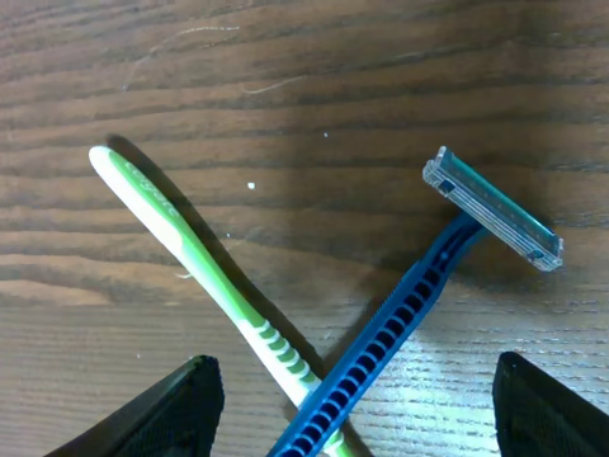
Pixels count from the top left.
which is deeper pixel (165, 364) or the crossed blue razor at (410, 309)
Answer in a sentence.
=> Comparing pixel (165, 364) with the crossed blue razor at (410, 309), the object at greater depth is pixel (165, 364).
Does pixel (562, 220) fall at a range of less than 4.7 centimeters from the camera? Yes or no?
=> no
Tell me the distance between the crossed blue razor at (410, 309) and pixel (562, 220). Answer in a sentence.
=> The direct distance between the crossed blue razor at (410, 309) and pixel (562, 220) works out to 0.051 meters.
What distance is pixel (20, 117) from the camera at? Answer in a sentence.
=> In this image, the depth of pixel (20, 117) is roughly 0.182 meters.
